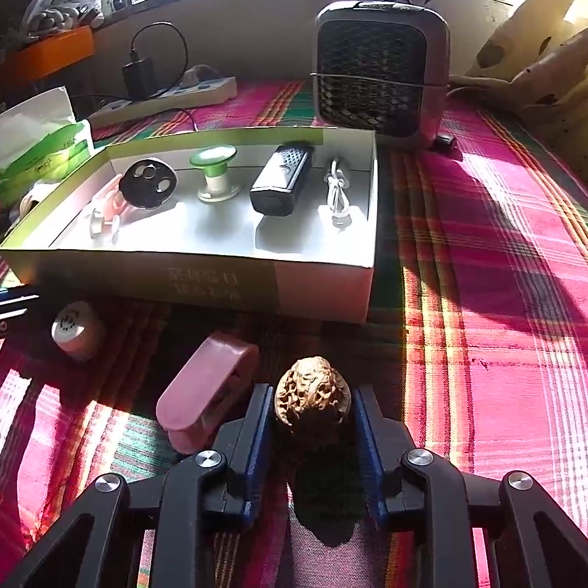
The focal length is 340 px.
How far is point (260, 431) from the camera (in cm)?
9.4
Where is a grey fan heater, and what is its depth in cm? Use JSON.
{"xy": [382, 79], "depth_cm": 21.6}
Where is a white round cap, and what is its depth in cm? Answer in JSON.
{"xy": [73, 326], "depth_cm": 13.5}
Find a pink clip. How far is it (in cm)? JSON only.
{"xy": [207, 391], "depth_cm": 11.0}
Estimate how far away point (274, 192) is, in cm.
18.8
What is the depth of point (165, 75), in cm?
50.7
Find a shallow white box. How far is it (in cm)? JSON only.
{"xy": [317, 291], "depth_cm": 13.8}
